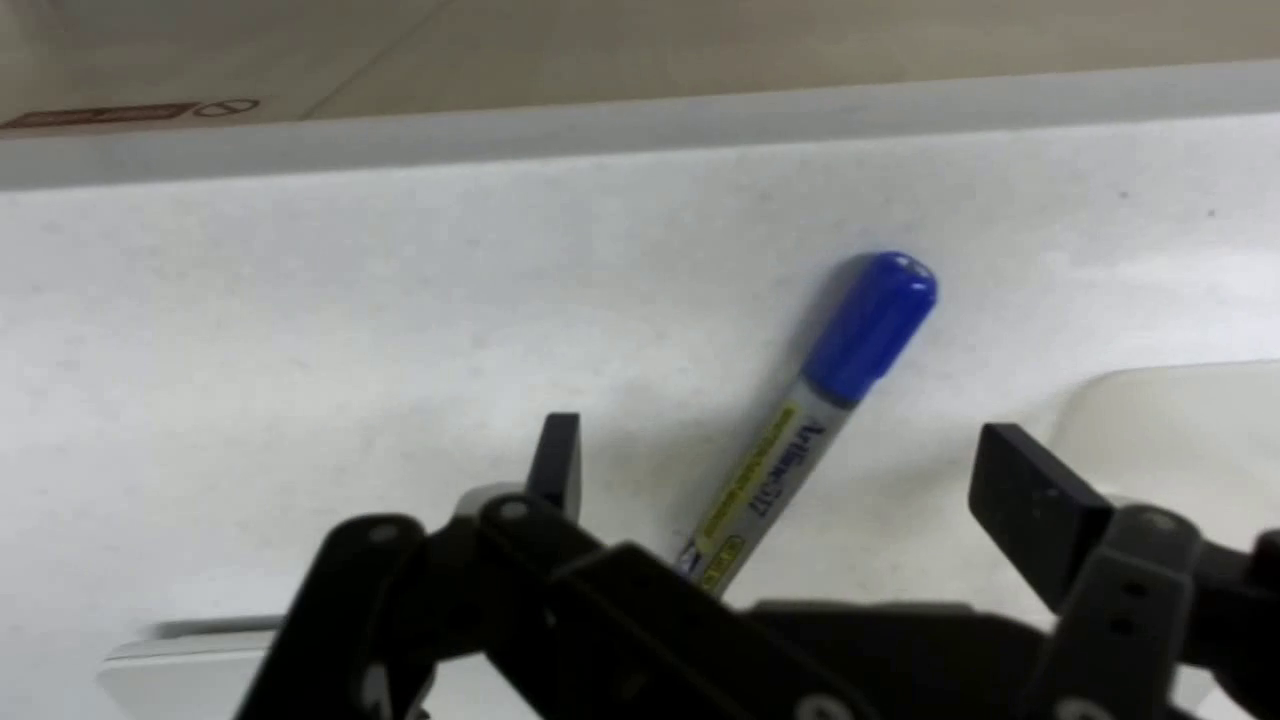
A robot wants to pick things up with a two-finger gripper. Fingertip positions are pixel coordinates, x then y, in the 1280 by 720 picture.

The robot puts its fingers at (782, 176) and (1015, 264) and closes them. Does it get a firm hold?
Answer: No

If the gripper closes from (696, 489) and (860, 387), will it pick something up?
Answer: No

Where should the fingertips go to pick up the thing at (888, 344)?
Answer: [[727, 399], [846, 441]]

